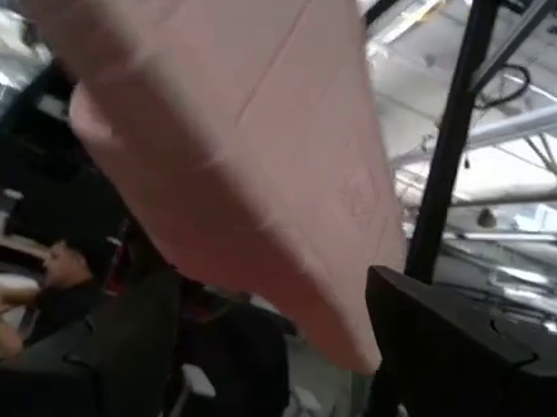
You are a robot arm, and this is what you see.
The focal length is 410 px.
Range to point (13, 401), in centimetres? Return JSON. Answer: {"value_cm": 4}
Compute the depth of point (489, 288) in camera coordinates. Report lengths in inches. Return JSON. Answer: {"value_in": 186}
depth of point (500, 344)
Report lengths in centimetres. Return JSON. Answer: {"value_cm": 7}
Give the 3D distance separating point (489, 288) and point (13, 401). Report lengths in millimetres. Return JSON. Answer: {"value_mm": 5302}
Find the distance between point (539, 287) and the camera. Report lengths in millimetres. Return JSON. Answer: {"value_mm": 4562}
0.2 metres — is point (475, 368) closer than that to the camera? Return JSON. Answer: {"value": true}
